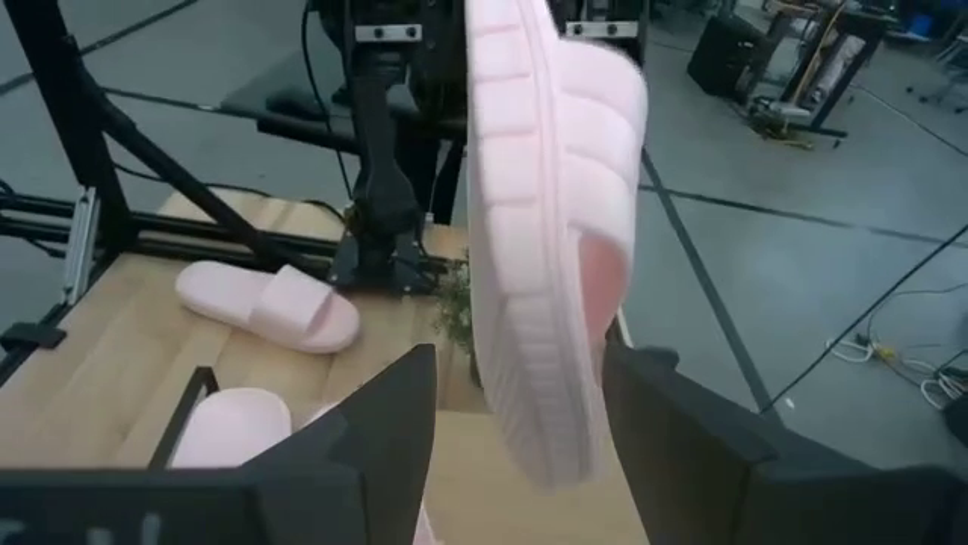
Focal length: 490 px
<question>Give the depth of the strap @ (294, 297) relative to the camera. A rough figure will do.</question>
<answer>629 mm</answer>
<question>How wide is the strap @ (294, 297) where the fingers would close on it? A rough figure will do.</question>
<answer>74 mm</answer>
